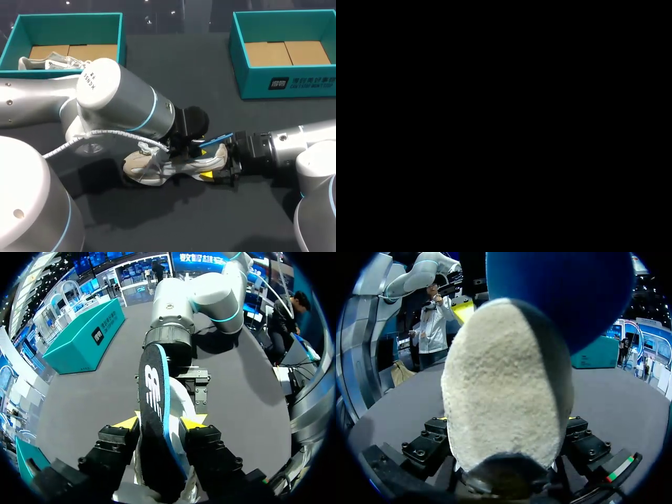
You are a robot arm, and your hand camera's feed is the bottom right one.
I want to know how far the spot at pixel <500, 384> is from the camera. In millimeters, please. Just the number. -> 47
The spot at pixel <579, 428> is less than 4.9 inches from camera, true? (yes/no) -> yes
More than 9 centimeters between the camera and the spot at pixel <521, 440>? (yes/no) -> no
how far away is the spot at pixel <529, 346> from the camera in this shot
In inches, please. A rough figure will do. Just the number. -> 2
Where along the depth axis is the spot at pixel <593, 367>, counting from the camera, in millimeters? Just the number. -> 352
